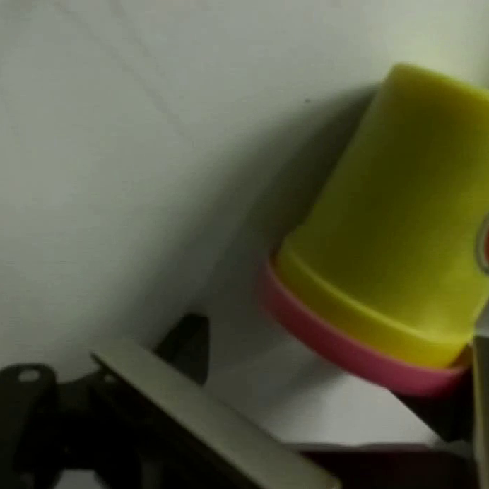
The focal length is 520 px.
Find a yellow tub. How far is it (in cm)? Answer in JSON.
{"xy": [396, 218], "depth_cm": 10.0}
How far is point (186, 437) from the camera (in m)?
0.095
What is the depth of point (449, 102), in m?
0.093
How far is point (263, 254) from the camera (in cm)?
14.7
